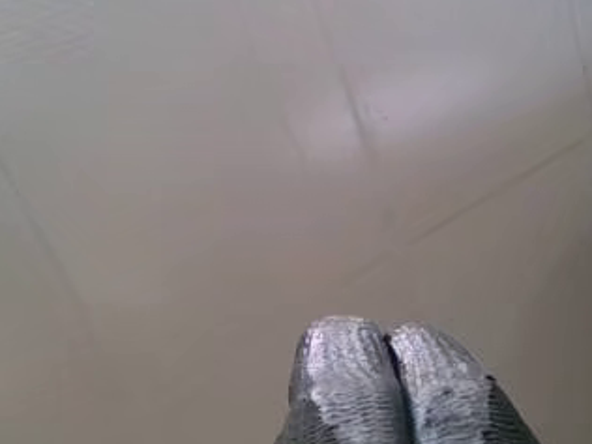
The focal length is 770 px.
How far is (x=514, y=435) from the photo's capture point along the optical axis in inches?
2.64

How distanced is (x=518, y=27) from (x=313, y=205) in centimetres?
18.5

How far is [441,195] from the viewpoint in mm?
486

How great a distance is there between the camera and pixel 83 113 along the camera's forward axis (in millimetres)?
380

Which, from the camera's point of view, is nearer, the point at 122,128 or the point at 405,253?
the point at 122,128

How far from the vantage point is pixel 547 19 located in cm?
50.7

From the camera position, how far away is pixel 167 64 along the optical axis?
0.396m

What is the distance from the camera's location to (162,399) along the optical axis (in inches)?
16.43

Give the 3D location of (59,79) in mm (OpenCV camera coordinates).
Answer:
(-112, -67, 373)

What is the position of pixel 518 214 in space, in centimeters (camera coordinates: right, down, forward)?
(15.3, -0.5, 51.8)

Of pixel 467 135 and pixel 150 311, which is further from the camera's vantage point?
pixel 467 135

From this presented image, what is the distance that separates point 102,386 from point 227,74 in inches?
6.97

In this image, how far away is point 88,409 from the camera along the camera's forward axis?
0.399 meters

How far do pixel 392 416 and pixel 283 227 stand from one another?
1.211ft

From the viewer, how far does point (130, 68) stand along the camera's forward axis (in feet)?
1.271

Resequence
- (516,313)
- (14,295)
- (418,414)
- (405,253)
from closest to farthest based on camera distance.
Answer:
(418,414)
(14,295)
(405,253)
(516,313)

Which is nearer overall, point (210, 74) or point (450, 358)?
point (450, 358)

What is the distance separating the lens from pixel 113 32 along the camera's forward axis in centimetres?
38.2

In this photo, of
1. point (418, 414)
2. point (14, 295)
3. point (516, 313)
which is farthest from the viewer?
point (516, 313)

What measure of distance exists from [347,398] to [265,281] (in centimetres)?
36.7

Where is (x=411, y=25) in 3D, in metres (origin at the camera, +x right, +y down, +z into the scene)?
(0.069, -0.116, 0.458)

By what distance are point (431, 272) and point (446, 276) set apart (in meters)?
0.013
